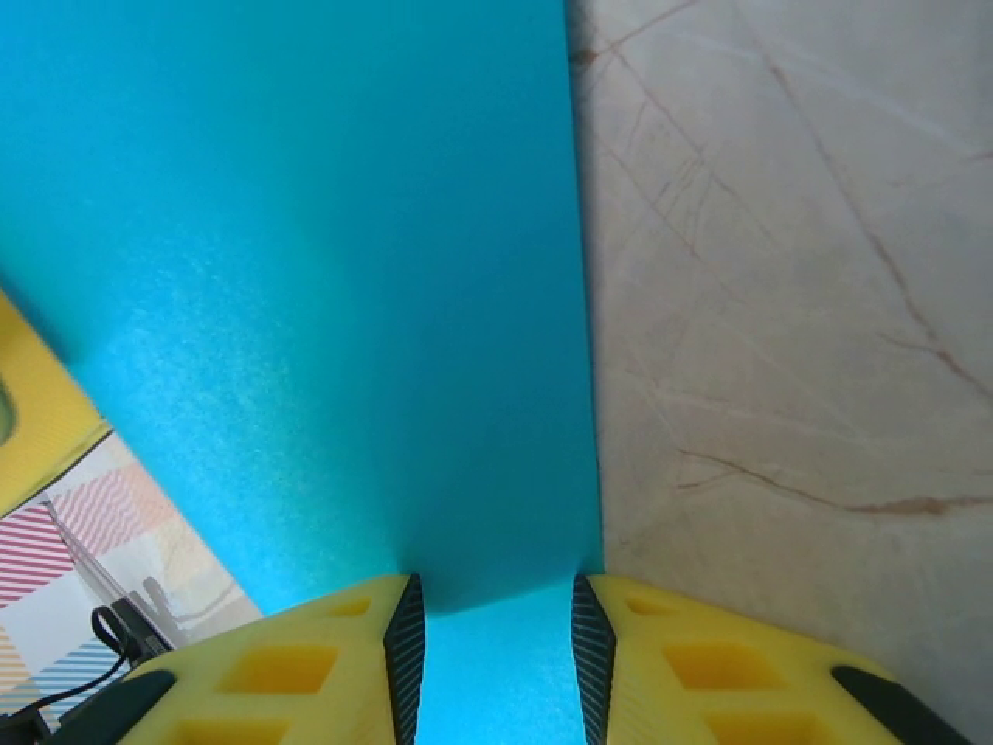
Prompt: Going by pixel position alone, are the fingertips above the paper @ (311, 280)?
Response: no

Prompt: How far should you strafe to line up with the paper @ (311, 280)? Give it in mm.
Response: 25 to the left

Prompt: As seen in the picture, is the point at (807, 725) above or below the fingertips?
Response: below

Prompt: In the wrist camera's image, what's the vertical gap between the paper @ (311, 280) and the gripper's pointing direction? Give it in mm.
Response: 49 up

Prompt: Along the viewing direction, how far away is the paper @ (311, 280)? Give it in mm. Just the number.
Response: 79

